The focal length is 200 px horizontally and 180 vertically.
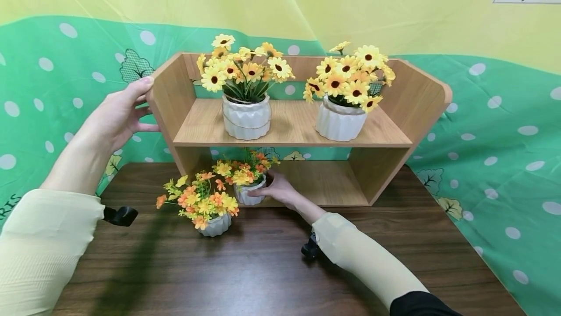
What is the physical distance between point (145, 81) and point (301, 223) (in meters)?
0.481

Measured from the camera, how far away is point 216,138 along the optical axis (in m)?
0.400

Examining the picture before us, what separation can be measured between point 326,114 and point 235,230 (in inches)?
15.13

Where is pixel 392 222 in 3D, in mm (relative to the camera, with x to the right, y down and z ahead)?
(322, 193, 554)

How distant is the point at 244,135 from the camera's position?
390mm

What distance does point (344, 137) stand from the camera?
40.2cm

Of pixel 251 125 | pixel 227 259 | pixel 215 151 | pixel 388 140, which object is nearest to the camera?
pixel 251 125

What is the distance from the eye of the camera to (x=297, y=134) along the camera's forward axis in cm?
42.2

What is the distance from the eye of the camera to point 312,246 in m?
0.425

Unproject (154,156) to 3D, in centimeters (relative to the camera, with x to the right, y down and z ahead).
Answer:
(-39.8, -0.8, 68.6)

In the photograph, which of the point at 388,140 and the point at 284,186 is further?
the point at 284,186

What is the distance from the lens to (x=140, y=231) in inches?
20.14

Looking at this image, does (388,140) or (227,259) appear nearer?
(388,140)

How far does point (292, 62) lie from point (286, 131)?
6.90 inches

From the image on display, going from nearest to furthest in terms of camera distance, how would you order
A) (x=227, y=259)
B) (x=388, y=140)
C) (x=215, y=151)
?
(x=388, y=140) → (x=227, y=259) → (x=215, y=151)

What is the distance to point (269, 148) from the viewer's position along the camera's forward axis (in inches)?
27.11

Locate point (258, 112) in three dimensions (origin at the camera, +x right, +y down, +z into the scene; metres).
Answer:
(-0.026, -0.091, 0.361)

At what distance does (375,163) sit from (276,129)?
1.001ft

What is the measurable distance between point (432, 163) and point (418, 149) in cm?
7.4

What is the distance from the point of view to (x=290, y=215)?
22.06 inches

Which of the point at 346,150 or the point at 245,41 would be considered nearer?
the point at 245,41

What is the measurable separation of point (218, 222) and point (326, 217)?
244 mm

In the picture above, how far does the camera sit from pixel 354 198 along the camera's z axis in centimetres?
59.8
